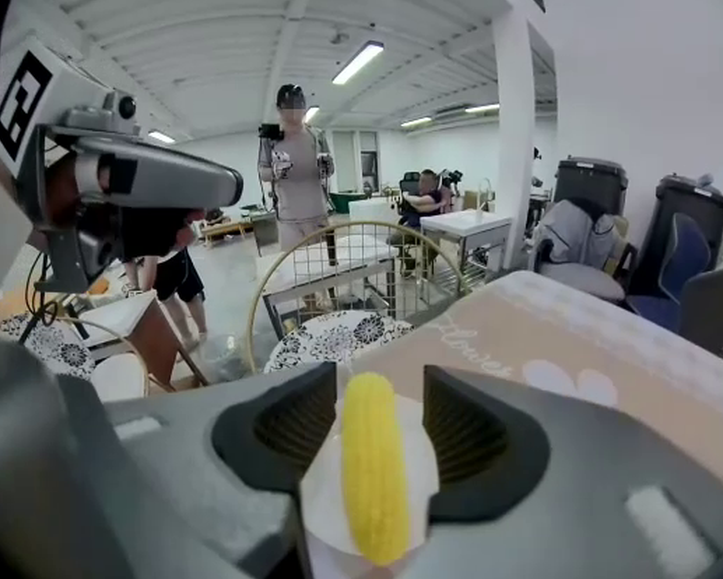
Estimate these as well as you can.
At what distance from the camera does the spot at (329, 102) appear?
342 cm.
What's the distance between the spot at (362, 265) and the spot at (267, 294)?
47 cm.
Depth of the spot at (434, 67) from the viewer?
203 cm.
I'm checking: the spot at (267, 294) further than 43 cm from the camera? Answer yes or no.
Yes.
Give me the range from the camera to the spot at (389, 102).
353 cm.
